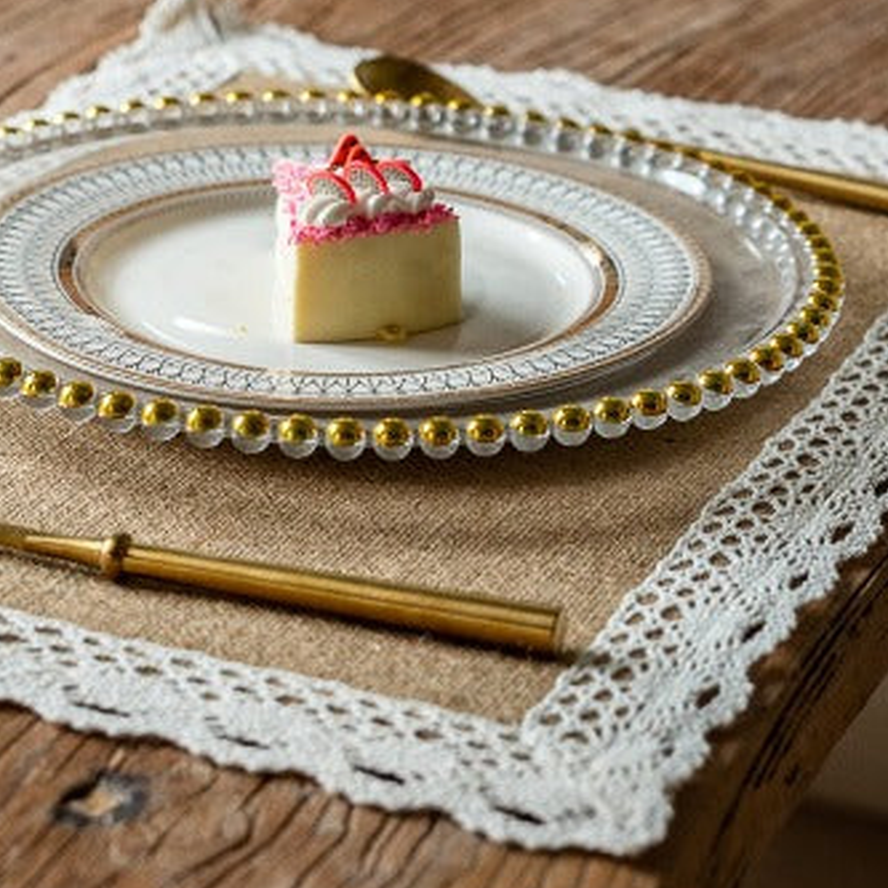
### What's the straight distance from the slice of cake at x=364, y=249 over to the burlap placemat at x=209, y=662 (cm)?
16.9

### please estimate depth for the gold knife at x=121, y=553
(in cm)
119.5

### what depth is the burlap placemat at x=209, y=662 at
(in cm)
115.8

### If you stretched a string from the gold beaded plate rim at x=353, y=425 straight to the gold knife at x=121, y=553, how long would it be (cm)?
8.3

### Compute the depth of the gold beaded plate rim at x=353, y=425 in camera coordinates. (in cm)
124.0

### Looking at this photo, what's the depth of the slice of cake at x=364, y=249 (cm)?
128.6

